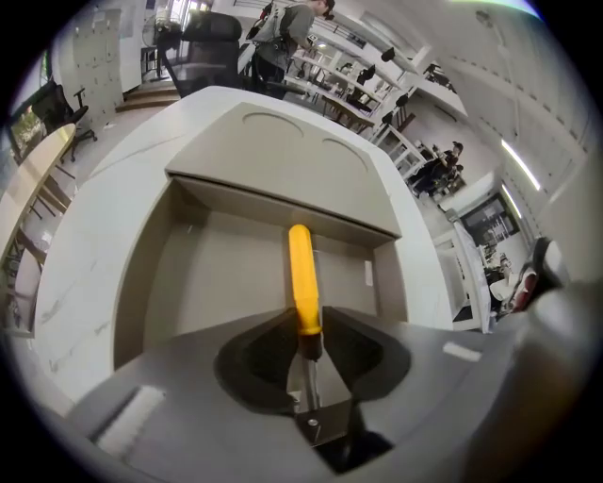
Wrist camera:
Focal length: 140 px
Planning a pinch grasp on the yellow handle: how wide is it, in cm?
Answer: 1.9 cm or so.
